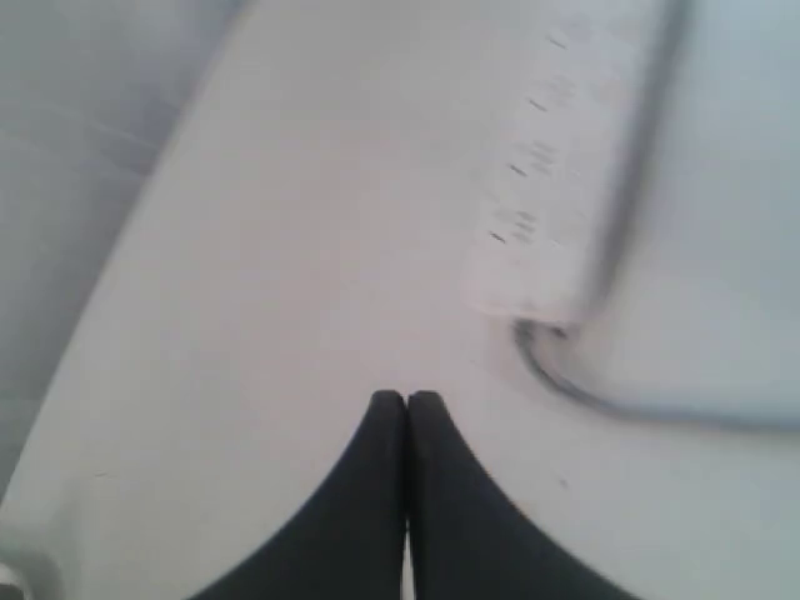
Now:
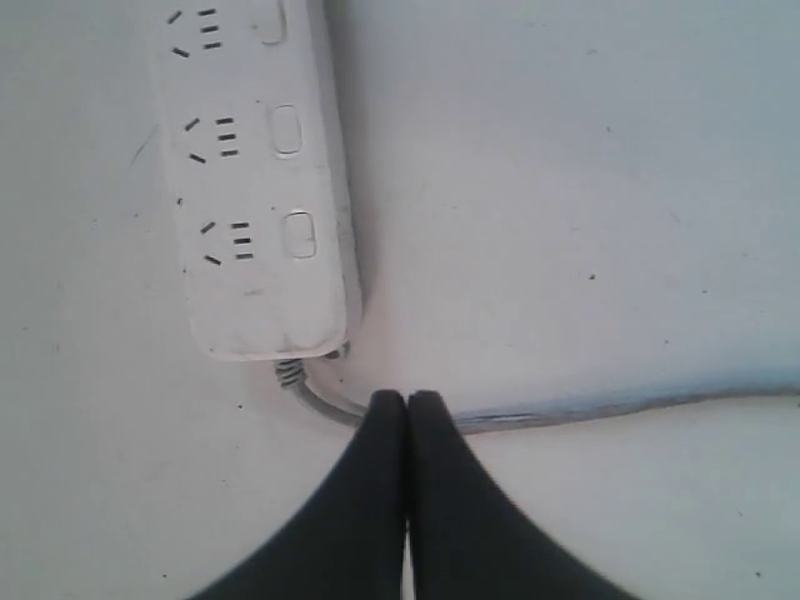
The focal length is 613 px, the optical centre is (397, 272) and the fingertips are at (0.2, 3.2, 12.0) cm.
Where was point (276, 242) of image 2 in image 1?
[546, 230]
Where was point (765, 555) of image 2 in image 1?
out of view
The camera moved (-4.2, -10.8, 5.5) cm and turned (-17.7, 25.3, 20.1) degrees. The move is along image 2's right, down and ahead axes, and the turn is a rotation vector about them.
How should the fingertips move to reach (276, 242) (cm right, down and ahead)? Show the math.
In image 1: (546, 230)
Lens distortion: small
Corrected for the turn = (546, 230) rotated by (17.7, -25.3, -20.1) degrees = (213, 26)
Disparity in y = 26 - 242 = -216 px
Pixels from centre = 26 - 272 = -246 px
Depth = (focal length * move down - pixels from centre * move ahead) / disparity = (613 * (-10.8) - (-246) * 5.5) / (-216) = (-6620.4 - (-1353)) / (-216) = -5267.4 / (-216) = 24.4 cm
Right of the camera = (x - centre x) * depth / focal length = (276 - 397) * 24.4 / 613 = -4.8 cm
Down from the camera = (y - centre y) * depth / focal length = (242 - 272) * 24.4 / 613 = -1.2 cm
From the fingertips = (right, down, depth) - fingertips = (-4.8, -1.2, 24.4) - (0.2, 3.2, 12.0) = (-5.0, -4.4, 12.4) cm
Would the fingertips close on that exact spot? no
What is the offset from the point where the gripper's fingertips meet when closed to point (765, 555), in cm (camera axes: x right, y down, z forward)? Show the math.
In image 1: out of view, so can't triangulate
Estimated depth ~ 23.0 cm
Right of the camera ~ 13.6 cm
Down from the camera ~ 10.5 cm
From the fingertips = (right, down, depth) - fingertips = (13.6, 10.5, 23.0) - (0.2, 3.2, 12.0) = (13.4, 7.3, 11.0) cm
Would the fingertips close on that exact spot? no
